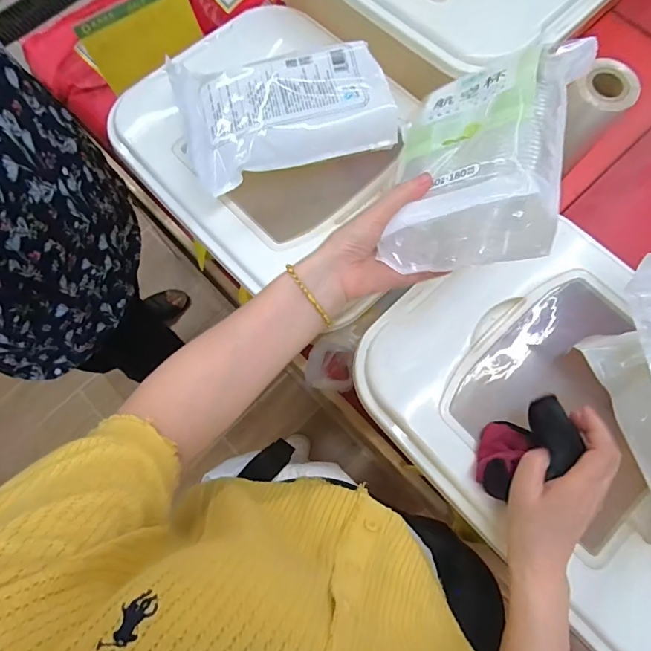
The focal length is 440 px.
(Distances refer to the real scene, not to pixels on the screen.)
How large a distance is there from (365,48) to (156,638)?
1.894 feet

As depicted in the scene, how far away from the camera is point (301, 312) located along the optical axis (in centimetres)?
37.2

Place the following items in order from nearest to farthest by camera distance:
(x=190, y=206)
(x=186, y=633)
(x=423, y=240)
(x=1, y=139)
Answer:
1. (x=186, y=633)
2. (x=423, y=240)
3. (x=1, y=139)
4. (x=190, y=206)

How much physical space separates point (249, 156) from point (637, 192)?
1.890 ft

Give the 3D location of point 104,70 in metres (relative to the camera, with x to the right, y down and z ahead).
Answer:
(-0.367, -0.424, 0.723)

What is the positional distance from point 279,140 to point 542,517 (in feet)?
1.49

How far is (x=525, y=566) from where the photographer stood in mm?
370

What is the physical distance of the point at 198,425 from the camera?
0.37 meters

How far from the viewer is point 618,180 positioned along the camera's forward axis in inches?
26.20

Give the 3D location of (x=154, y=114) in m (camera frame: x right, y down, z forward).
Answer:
(-0.208, -0.256, 0.528)

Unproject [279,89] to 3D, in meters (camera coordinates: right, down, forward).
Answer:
(-0.052, -0.269, 0.496)

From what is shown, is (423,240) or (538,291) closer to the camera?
(423,240)

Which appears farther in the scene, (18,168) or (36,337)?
(36,337)

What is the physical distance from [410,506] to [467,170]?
116.0cm

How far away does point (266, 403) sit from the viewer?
1445 mm

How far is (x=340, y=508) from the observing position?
1.308 feet

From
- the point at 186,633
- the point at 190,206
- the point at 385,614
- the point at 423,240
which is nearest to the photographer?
the point at 186,633

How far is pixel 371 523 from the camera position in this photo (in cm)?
38.5

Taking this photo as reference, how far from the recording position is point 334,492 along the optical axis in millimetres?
418

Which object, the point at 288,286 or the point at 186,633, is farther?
the point at 288,286

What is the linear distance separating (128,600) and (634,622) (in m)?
0.46

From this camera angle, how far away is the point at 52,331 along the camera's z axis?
60.9cm

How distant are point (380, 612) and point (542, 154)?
0.36 meters
